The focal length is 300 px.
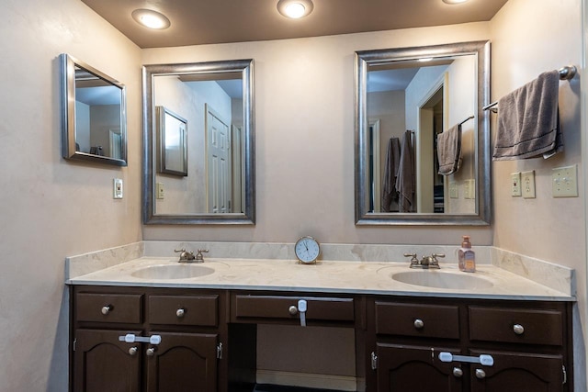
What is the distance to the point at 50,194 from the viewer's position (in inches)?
52.5

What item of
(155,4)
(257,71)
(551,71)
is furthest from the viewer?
(257,71)

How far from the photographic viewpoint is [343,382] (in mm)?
1819

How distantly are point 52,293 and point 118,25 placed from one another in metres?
1.45

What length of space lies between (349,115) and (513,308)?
1228mm

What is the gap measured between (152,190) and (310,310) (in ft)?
4.26

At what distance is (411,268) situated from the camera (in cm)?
162

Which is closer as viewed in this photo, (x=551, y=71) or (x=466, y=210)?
(x=551, y=71)

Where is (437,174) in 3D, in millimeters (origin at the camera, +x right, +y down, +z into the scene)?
(822, -121, 1731)

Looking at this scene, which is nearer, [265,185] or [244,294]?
[244,294]

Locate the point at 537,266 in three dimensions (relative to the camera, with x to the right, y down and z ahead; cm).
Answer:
(104, 30, 130)

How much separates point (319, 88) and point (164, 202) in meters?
1.21

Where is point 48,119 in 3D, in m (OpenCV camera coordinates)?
(-1.08, -0.34, 1.33)

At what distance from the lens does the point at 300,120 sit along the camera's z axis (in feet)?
6.07

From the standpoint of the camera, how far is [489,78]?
5.46 feet

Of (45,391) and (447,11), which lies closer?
(45,391)

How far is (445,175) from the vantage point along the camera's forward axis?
173cm

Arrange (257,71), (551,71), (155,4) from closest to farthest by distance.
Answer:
(551,71), (155,4), (257,71)

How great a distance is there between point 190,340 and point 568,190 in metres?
1.63

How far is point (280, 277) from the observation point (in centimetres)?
144

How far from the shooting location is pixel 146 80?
1.96m

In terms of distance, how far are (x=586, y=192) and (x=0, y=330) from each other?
7.16 ft

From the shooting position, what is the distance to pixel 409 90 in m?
1.74
